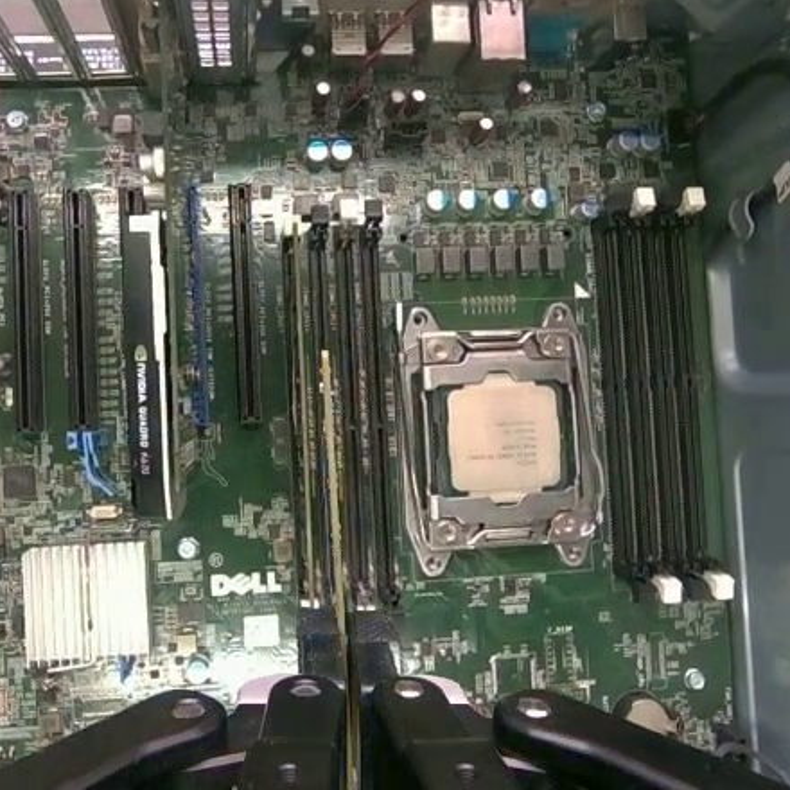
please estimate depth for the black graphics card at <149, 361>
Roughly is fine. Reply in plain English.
The camera is separated from the black graphics card at <149, 361> by 201 millimetres.

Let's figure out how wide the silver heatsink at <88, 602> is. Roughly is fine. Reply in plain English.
For the silver heatsink at <88, 602>, the width is 43 millimetres.

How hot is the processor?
Can't tell from a photo.

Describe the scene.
A gripper with black linkages reaches over a green computer motherboard inside a case, holding a thin board near the memory slots. An exposed processor sits in a metal frame between two banks of slots. Expansion slots, a black card and a pale finned heatsink are on the left.

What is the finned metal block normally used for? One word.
Cooling

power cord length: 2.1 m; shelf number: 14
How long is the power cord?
The power cord is 2.1 m long.

